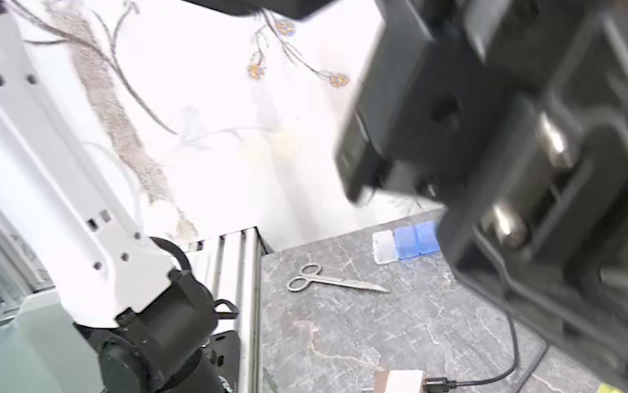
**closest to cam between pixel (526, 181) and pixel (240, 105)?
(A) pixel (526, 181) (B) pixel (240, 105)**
A

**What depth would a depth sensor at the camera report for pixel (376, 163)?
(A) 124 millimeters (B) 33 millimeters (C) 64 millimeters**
A

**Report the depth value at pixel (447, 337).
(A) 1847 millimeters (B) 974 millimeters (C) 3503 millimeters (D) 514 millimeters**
D

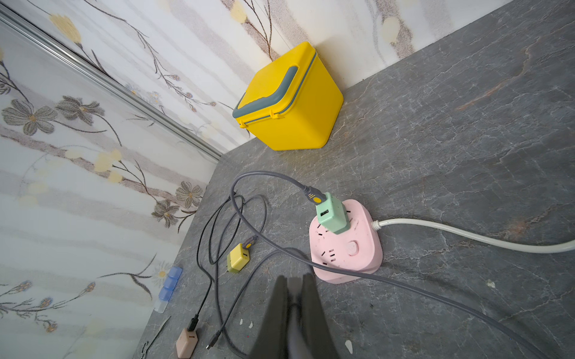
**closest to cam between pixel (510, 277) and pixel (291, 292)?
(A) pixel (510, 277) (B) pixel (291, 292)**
B

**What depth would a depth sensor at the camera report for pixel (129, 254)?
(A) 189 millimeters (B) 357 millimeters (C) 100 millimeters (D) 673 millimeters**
D

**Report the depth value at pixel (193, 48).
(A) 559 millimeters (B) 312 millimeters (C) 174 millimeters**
A

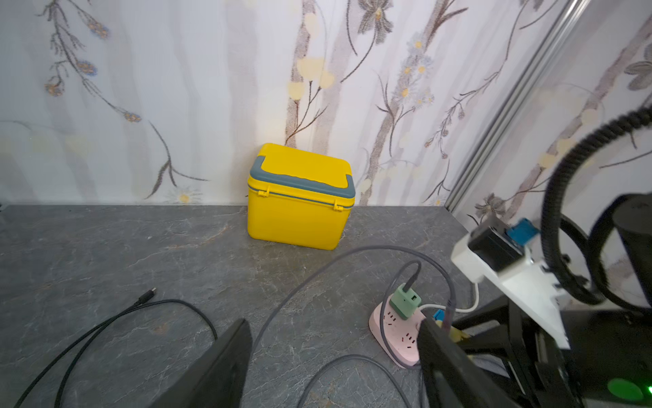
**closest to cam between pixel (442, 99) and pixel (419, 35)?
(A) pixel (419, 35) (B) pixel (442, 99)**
A

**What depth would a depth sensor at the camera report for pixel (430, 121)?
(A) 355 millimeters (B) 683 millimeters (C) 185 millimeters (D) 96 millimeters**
B

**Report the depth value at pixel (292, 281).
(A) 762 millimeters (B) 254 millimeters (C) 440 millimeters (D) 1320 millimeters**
C

